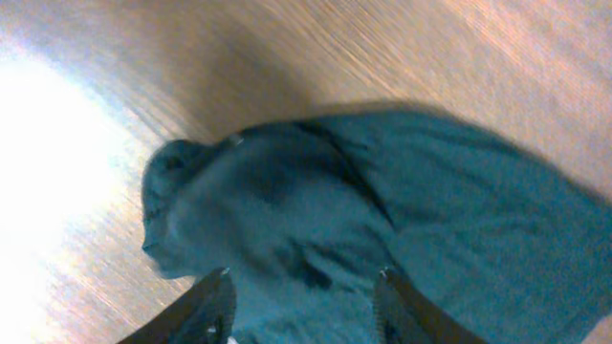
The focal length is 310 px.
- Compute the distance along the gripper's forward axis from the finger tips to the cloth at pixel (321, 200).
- 188 millimetres
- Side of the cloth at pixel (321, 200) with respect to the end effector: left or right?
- right
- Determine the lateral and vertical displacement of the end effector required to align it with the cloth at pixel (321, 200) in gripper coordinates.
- right 16 millimetres and down 78 millimetres
